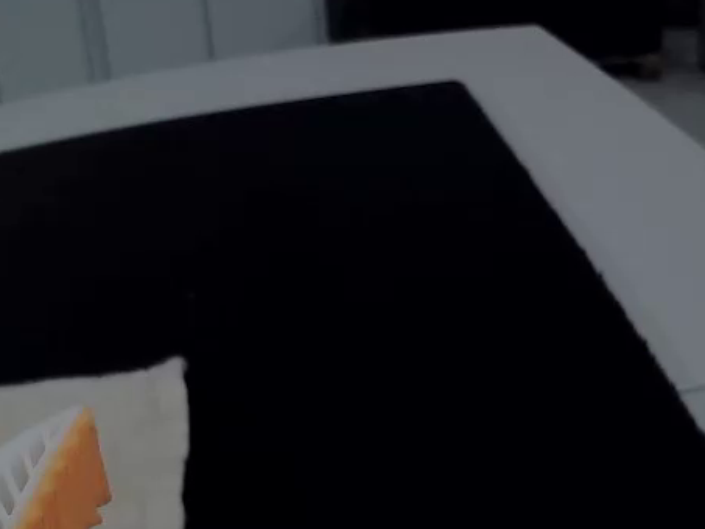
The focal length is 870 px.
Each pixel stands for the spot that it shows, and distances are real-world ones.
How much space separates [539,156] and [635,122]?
0.460ft

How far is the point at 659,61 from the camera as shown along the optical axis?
3431 millimetres

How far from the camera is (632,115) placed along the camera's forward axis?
2.665 ft

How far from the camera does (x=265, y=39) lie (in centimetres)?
344.1

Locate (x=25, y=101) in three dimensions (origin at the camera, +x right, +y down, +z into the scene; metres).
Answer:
(-0.446, -0.223, 1.065)

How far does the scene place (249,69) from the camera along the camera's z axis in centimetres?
105.1

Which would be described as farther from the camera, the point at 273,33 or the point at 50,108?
the point at 273,33

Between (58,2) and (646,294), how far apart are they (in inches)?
128.16

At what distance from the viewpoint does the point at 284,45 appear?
3464 millimetres

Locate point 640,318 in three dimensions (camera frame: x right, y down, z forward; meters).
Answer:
(0.175, 0.032, 0.502)

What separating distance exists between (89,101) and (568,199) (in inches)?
25.08

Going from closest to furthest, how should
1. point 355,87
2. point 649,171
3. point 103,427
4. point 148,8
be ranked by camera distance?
1. point 103,427
2. point 649,171
3. point 355,87
4. point 148,8

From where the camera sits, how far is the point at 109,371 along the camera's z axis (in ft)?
1.554

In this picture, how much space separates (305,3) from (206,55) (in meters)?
0.462

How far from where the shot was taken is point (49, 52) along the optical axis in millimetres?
3324

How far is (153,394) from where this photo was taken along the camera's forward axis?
44.7 centimetres

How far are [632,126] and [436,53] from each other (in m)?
0.333

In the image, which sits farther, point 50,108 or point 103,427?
point 50,108

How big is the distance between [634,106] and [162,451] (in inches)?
24.70

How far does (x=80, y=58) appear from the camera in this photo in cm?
335.8

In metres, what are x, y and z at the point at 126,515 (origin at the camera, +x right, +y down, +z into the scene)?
(-0.104, 0.113, 0.366)

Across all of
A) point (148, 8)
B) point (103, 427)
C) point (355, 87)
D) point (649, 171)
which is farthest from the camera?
point (148, 8)

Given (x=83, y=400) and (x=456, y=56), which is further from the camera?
(x=456, y=56)
